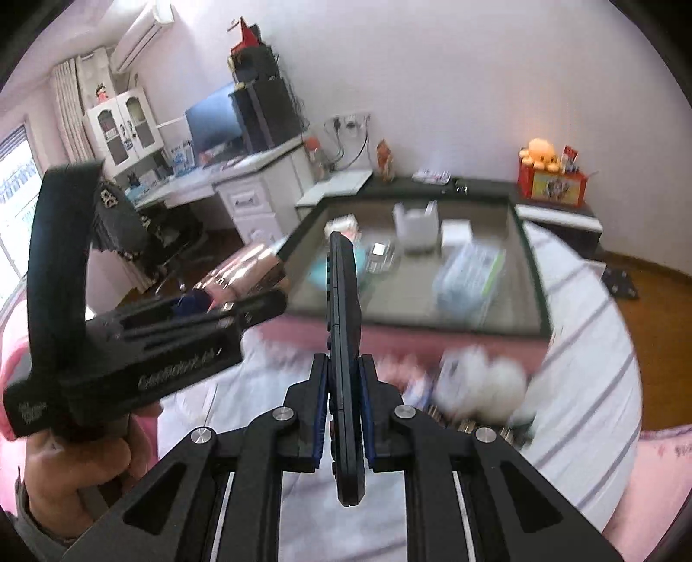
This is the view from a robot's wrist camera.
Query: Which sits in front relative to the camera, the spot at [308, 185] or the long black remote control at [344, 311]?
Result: The long black remote control at [344, 311].
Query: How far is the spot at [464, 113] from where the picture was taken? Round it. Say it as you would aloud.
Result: Ninety-five centimetres.
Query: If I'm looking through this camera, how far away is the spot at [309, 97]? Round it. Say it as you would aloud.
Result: One hundred sixteen centimetres.
